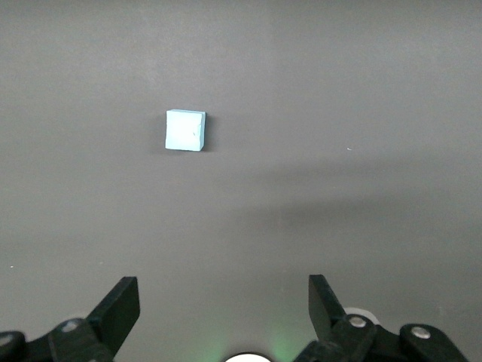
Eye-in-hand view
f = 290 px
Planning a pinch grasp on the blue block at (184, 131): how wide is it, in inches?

2.4 inches.

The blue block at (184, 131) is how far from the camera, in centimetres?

48.2 centimetres.

